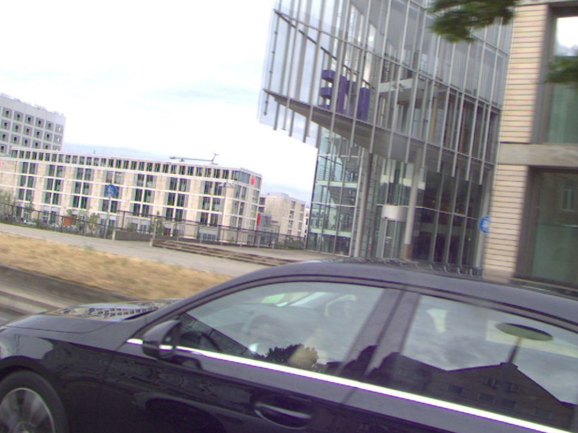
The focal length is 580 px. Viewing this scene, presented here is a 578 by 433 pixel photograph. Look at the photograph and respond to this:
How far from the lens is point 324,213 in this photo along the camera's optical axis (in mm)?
45239

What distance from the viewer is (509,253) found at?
13453 mm

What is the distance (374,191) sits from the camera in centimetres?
4674

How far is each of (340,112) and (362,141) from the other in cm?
337

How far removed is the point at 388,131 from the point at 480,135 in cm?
887

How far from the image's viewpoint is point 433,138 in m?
36.4

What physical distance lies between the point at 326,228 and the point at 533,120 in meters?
32.3

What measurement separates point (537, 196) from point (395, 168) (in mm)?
26122

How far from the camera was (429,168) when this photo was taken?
35362 mm

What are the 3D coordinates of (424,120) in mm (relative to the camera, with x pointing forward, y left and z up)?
(34892, -8093, 5514)

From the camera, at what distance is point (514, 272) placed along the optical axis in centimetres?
1337

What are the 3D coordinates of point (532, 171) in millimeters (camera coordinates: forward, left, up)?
(13558, -5642, 1012)

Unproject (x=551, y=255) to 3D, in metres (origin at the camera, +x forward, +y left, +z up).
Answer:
(13.52, -6.09, -0.87)

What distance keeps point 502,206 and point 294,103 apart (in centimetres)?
1665

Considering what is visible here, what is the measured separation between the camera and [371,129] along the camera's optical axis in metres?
32.2

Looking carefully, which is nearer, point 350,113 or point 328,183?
point 350,113

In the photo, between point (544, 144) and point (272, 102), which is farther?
point (272, 102)

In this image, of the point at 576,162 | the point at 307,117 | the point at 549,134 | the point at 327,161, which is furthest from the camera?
the point at 327,161

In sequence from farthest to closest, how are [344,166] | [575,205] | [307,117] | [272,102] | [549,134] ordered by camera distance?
[344,166], [307,117], [272,102], [575,205], [549,134]

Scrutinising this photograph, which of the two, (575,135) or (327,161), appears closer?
(575,135)

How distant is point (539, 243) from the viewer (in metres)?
13.7

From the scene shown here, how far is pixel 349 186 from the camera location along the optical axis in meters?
44.7

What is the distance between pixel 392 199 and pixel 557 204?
25214 millimetres
